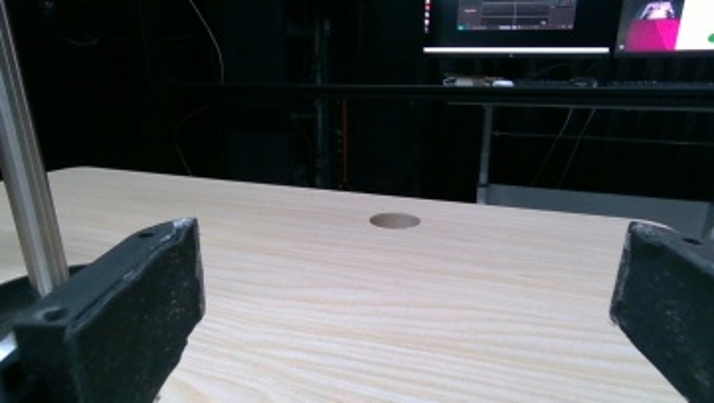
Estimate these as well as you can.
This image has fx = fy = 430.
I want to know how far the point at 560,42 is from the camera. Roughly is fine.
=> It's roughly 106cm from the lens.
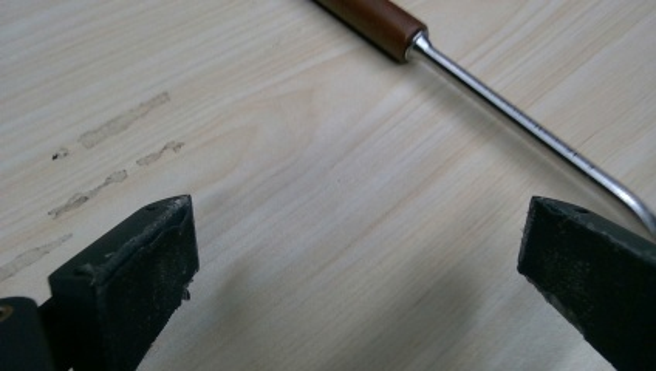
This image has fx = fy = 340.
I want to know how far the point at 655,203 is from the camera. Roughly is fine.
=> It's roughly 12cm from the lens.
